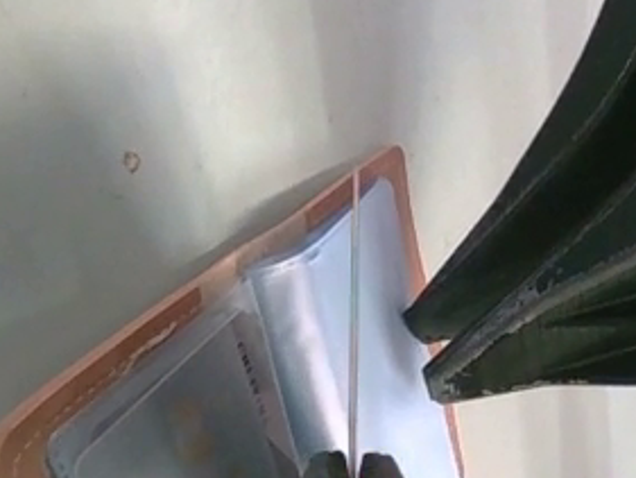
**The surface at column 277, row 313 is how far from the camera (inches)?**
Roughly 7.6 in from the viewpoint.

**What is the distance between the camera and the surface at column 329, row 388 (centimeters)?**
That's 20.2 cm.

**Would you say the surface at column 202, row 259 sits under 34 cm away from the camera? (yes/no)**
yes

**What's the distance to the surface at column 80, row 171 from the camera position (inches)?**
I'd say 6.2 in.

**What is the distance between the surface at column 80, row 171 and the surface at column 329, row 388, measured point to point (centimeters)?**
7.3 cm or so.

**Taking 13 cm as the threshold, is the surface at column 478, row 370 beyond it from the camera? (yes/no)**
yes

